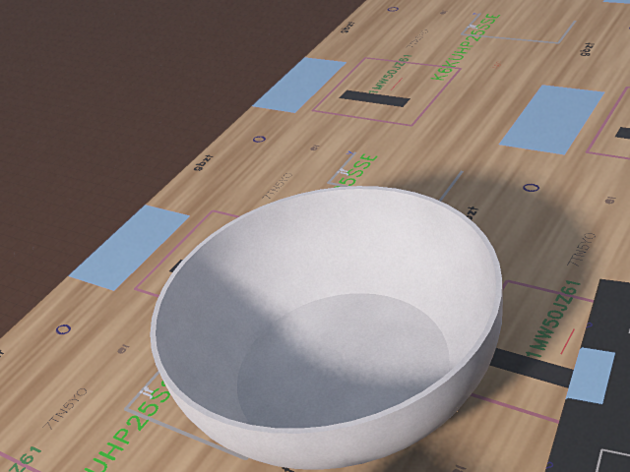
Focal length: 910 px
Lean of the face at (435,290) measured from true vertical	46°
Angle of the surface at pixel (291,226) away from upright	11°
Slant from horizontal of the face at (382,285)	38°
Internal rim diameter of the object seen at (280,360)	12.6 cm
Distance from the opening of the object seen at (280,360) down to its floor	4.1 cm
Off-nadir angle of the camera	53°
